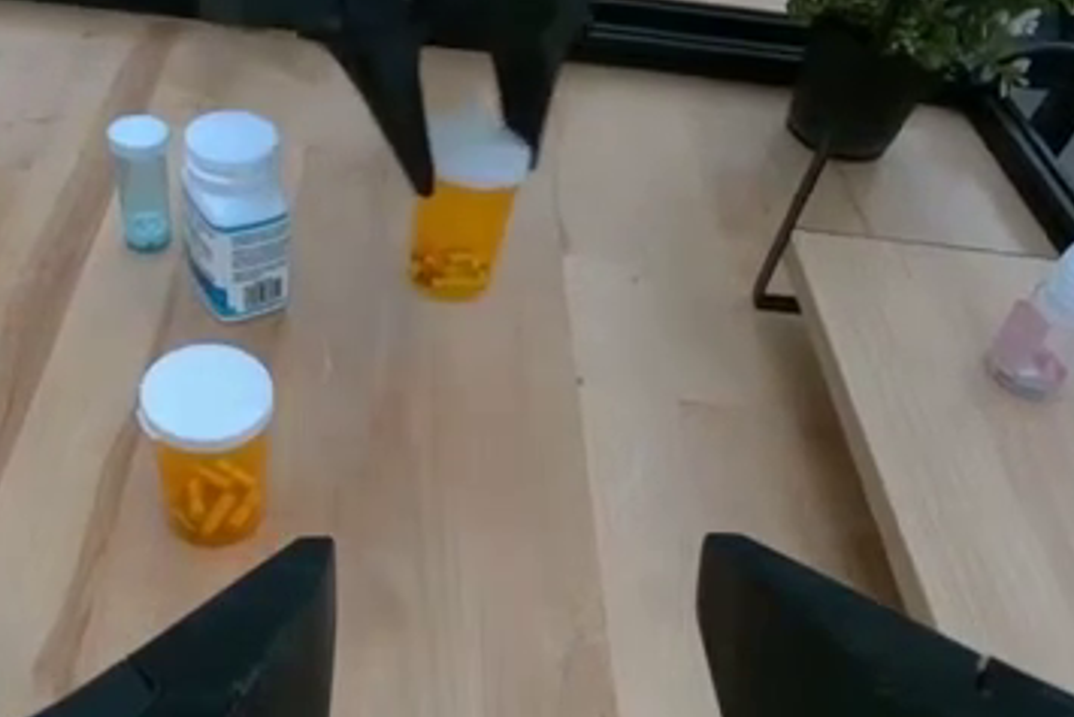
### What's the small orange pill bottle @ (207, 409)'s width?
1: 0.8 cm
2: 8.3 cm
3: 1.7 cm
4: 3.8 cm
4: 3.8 cm

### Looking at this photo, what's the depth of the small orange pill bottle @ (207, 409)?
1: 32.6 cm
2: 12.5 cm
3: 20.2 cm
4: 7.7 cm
1: 32.6 cm

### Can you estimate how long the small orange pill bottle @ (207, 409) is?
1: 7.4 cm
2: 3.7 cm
1: 7.4 cm

